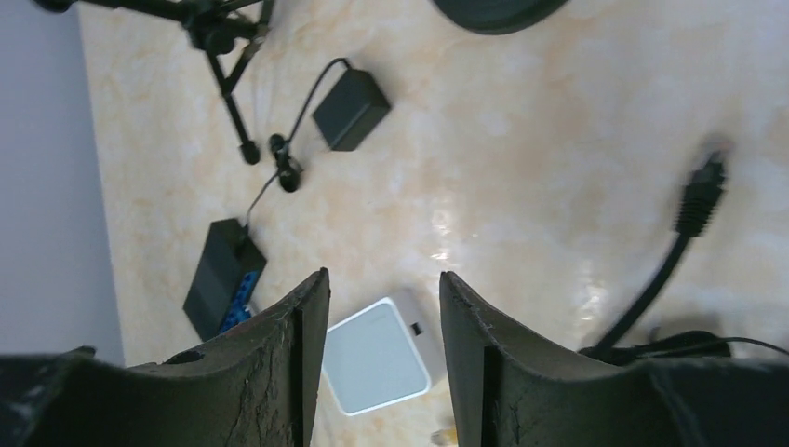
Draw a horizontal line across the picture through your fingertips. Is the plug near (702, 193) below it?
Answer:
No.
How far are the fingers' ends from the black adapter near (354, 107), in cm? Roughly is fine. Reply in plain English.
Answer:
roughly 16 cm
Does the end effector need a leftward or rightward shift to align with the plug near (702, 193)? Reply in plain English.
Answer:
My answer: right.
